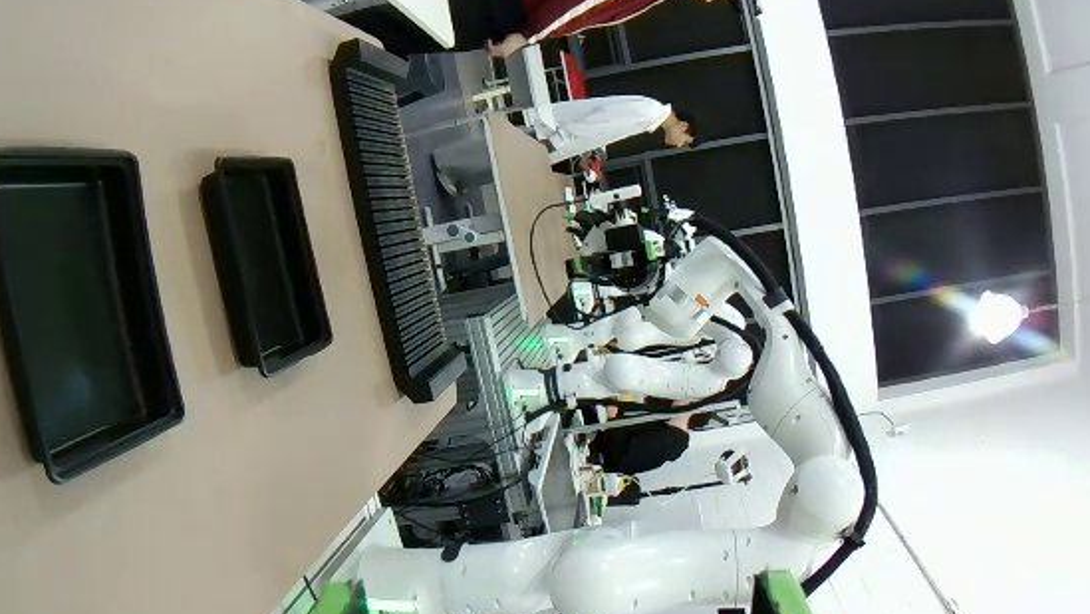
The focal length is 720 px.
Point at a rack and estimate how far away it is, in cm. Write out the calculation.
Position in the image: (394, 217)
Edges: (355, 42), (432, 398)
Span in pixels = sqrt((432 - 355)**2 + (398 - 42)**2) = 364 px
True span ~ 49.2 cm
Distance from the camera = focal length * true span / span in pixels = 720 * 49.2 / 364 = 97.3 cm
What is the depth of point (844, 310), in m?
5.044
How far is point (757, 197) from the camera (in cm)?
501.2
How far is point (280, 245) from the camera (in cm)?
69.2
